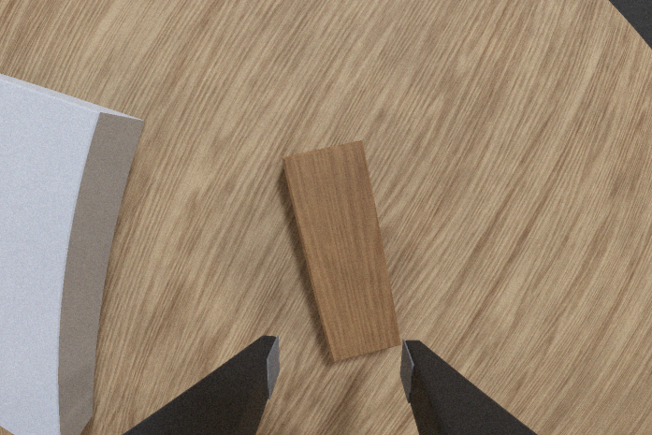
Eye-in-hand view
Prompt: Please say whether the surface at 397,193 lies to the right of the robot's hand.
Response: yes

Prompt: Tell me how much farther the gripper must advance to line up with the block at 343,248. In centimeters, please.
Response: Roughly 4.1 centimeters.

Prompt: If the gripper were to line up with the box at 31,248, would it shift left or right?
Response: Left, judging by the image.

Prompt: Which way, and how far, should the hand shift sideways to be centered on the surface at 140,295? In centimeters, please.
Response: Best guess: 11.4 centimeters left.

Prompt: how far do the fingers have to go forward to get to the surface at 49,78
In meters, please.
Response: Estimated 0.032 meters.

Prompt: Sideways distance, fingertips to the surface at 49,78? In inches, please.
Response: From here, 6.7 inches left.

